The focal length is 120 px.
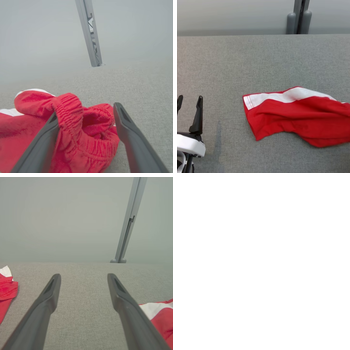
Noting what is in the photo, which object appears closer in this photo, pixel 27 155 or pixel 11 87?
pixel 27 155

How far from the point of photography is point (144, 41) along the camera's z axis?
618 millimetres

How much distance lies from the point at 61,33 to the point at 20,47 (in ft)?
0.885

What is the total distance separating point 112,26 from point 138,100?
1.648 ft

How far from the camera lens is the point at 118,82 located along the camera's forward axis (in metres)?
0.286

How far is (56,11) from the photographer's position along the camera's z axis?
0.594 metres

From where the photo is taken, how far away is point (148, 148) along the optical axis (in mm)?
61

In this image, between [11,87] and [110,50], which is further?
[110,50]

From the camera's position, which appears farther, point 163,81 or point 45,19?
point 45,19

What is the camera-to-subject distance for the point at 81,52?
68.6 centimetres

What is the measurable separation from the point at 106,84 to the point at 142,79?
8.4 cm

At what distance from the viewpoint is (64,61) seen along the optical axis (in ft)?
2.379

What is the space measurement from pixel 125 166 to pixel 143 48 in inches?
24.99

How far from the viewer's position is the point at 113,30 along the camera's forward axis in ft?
2.004

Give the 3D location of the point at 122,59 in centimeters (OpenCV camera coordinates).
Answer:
(20.1, -15.3, 68.1)

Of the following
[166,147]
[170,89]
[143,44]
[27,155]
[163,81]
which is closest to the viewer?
[27,155]

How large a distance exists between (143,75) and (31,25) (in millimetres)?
622

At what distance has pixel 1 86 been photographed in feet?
1.523

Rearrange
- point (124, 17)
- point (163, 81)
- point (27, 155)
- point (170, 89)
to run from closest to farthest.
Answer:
point (27, 155) → point (170, 89) → point (163, 81) → point (124, 17)

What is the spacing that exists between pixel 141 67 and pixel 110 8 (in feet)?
1.282

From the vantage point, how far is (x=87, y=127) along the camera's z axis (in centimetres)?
12.5

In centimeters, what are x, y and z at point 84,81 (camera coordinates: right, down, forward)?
(-0.7, -1.4, 33.3)

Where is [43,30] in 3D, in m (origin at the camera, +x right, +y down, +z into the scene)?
(-0.225, -0.296, 0.645)
